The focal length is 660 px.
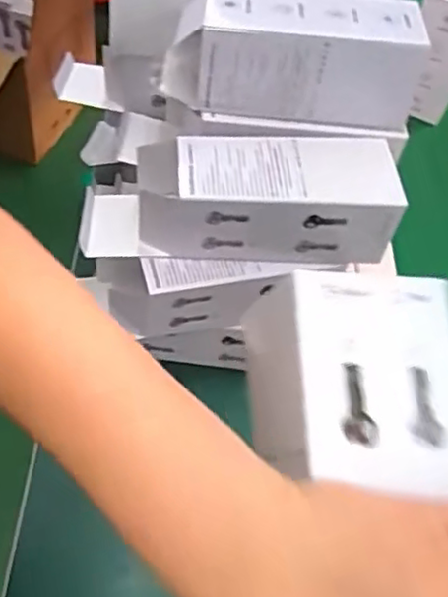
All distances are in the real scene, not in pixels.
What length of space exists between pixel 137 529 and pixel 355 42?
37.7 centimetres

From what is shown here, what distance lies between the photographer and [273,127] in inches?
20.40

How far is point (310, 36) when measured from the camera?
0.464 metres

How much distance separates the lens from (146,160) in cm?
49.8

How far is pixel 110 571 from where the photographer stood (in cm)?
54.9

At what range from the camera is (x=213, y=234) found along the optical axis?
49.5 centimetres

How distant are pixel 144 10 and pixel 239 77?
0.347 feet

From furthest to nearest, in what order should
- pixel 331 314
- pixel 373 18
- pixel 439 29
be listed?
1. pixel 439 29
2. pixel 373 18
3. pixel 331 314

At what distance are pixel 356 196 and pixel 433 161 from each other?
1.422 ft

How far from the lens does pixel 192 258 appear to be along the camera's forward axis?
519mm

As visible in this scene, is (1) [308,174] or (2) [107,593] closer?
(1) [308,174]

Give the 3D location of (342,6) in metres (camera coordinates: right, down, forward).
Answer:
(0.090, -0.225, 0.499)

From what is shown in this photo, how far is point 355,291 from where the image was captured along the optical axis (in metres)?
0.283

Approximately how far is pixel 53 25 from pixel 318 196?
4.347 feet

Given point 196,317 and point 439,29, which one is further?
point 439,29

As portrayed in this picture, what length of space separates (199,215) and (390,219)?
0.140m

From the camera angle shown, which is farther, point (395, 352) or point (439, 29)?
point (439, 29)

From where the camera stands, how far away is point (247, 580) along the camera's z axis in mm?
214

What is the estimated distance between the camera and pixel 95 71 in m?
0.648

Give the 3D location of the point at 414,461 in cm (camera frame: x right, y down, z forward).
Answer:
(7.2, 6.1, 26.9)

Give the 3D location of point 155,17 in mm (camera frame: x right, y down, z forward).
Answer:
(-56, -232, 522)

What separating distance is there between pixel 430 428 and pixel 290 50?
30.5cm

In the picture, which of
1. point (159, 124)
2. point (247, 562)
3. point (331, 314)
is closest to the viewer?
point (247, 562)
